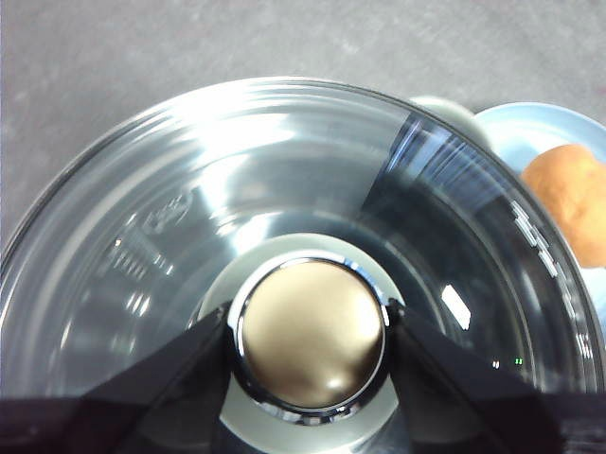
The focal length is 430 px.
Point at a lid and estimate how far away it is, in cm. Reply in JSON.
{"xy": [234, 165], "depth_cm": 21.6}
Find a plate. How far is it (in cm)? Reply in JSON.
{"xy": [523, 130], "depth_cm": 37.2}
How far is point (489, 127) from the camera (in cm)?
36.6
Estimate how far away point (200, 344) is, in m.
0.10
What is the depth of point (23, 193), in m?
0.33
